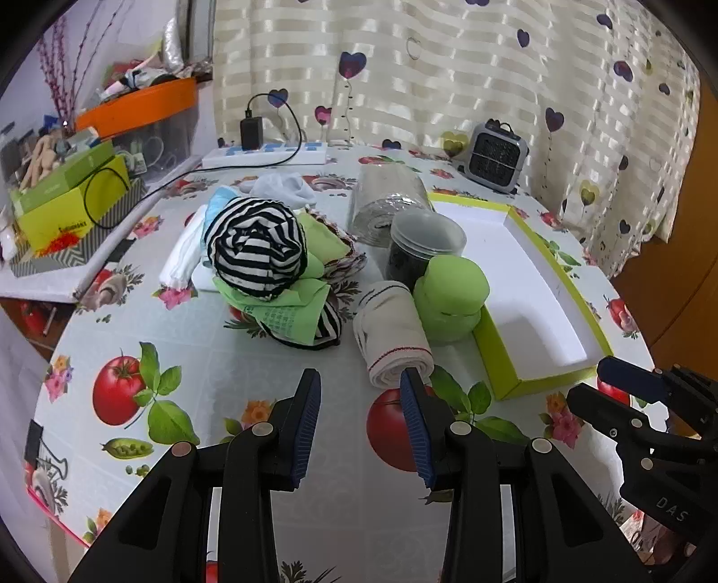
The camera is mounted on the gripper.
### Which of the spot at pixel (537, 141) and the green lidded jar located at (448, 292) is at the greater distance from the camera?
the spot at pixel (537, 141)

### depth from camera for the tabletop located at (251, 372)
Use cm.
approximately 19.1 centimetres

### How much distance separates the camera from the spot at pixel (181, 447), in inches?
approximately 2.5 inches

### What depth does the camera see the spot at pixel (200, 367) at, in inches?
approximately 7.4 inches

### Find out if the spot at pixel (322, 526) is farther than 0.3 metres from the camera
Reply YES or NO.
NO

